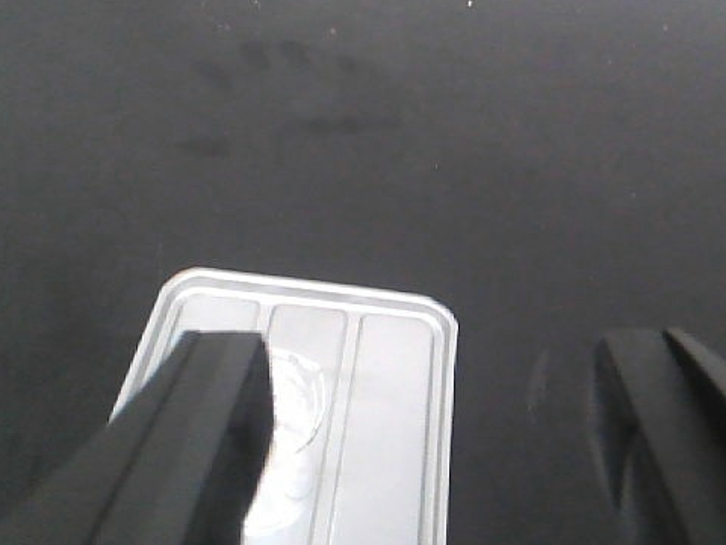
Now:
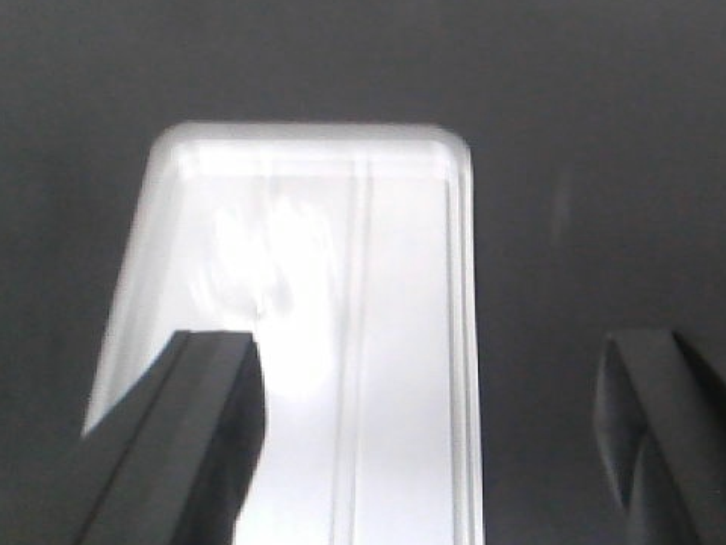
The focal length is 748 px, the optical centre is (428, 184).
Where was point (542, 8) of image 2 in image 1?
[535, 181]
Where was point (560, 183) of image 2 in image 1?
[541, 353]
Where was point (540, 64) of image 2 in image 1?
[530, 233]
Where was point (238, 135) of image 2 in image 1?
[235, 269]
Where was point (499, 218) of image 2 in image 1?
[481, 382]
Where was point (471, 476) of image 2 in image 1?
out of view
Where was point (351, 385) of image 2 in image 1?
[317, 544]
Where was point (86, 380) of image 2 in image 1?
hidden
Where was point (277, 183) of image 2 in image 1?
[267, 322]
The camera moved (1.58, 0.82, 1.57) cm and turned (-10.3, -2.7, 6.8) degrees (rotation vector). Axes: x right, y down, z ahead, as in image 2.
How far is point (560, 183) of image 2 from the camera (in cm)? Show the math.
Same point in image 1: (541, 353)
Lens distortion: small
Without the rotation = (541, 353) rotated by (10.3, 2.7, -6.8) degrees = (586, 201)
Shift in x = 586 - 560 = 26 px
Pixels from centre = 586 - 428 = 158 px
Depth = (focal length × move right - pixels from centre × move ahead) / shift = (748 × 1.58 - 158 × 1.57) / 26 = (1181.84 - 248.06) / 26 = 933.78 / 26 = 35.9 cm
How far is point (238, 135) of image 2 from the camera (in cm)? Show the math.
Same point in image 1: (235, 269)
Lens distortion: small
Without the rotation = (235, 269) rotated by (10.3, 2.7, -6.8) degrees = (277, 154)
Shift in x = 277 - 238 = 39 px
Pixels from centre = 277 - 428 = -151 px
Depth = (focal length × move right - pixels from centre × move ahead) / shift = (748 × 1.58 - (-151) × 1.57) / 39 = (1181.84 - (-237.07)) / 39 = 1418.91 / 39 = 36.4 cm
